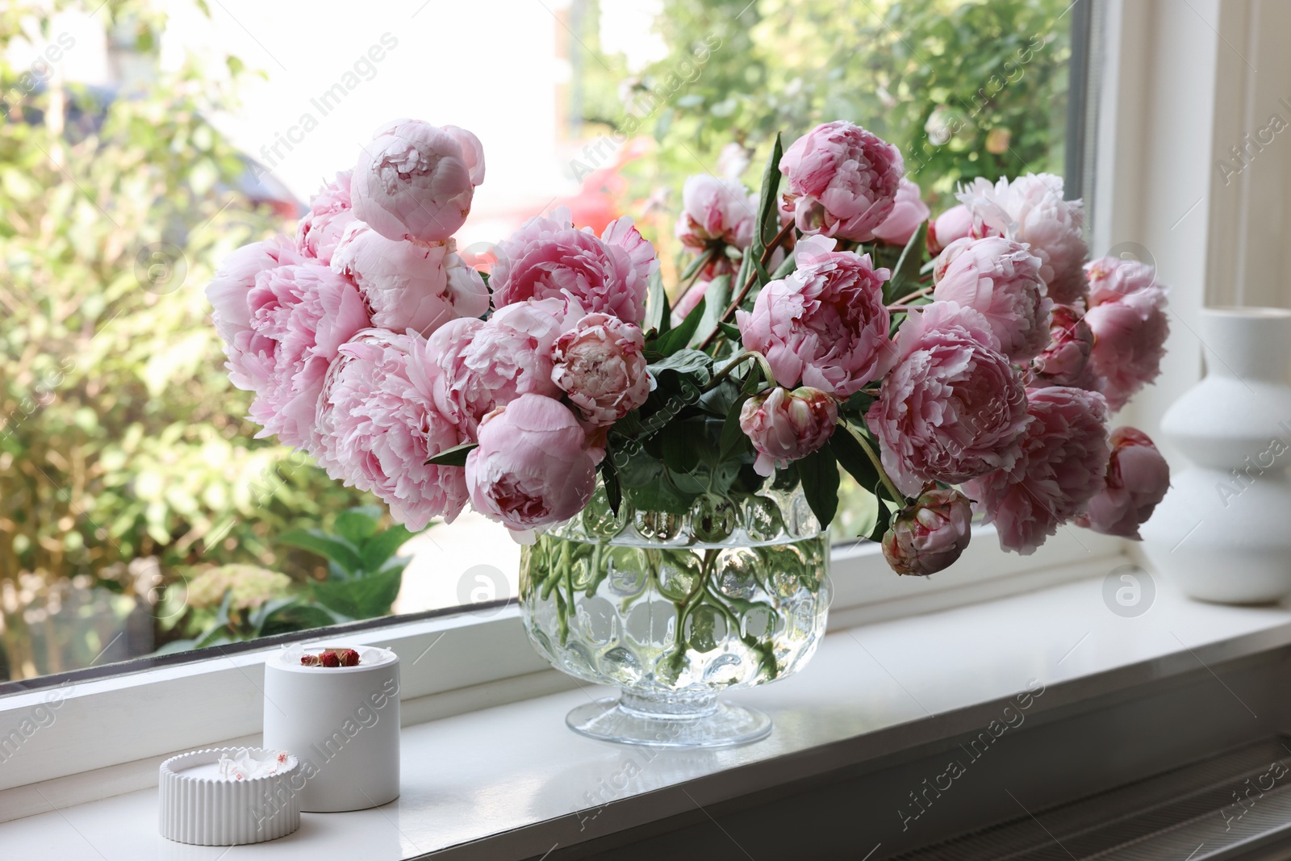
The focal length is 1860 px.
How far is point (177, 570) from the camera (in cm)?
142.9
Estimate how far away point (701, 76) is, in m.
1.746
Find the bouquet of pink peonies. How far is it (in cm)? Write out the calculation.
Pixel: (716, 365)
Edges: (213, 314), (1155, 372)
Apparent span = √((1155 - 213)² + (372 - 314)²) = 944 px
Physical span ≈ 54.5 cm
Distance = focal length × physical span / apparent span = 1860 × 54.5 / 944 = 107.4 cm
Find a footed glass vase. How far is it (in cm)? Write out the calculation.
Pixel: (678, 611)
Edges: (533, 645), (828, 577)
Apparent span = √((828 - 533)² + (645 - 577)²) = 303 px
Physical span ≈ 20.2 cm
Distance = focal length × physical span / apparent span = 1860 × 20.2 / 303 = 124.0 cm
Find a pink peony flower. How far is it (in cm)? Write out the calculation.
Pixel: (390, 428)
Edges: (354, 337), (426, 523)
Apparent span = √((426 - 354)² + (523 - 337)²) = 199 px
Physical span ≈ 11.1 cm
Distance = focal length × physical span / apparent span = 1860 × 11.1 / 199 = 103.7 cm
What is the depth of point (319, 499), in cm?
155.5
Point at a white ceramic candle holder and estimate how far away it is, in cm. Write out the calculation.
Pixel: (337, 725)
Edges: (309, 645), (365, 807)
Apparent span = √((365 - 309)² + (807 - 645)²) = 171 px
Physical span ≈ 10.8 cm
Distance = focal length × physical span / apparent span = 1860 × 10.8 / 171 = 117.5 cm
